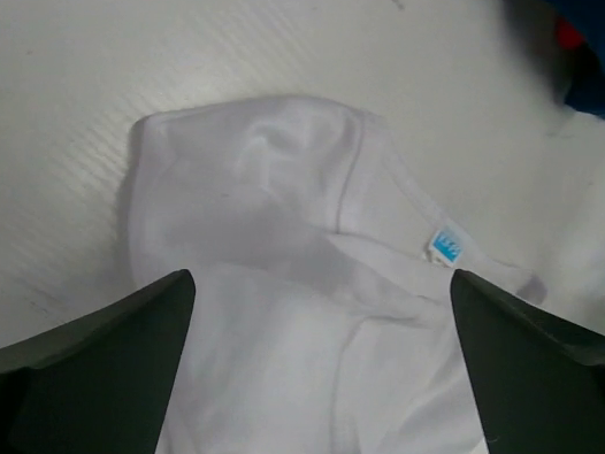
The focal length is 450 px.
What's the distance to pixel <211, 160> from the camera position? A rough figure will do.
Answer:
8 inches
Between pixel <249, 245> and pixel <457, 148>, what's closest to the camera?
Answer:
Pixel <249, 245>
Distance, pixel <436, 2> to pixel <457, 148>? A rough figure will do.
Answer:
3 inches
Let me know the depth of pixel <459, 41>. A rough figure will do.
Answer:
10 inches
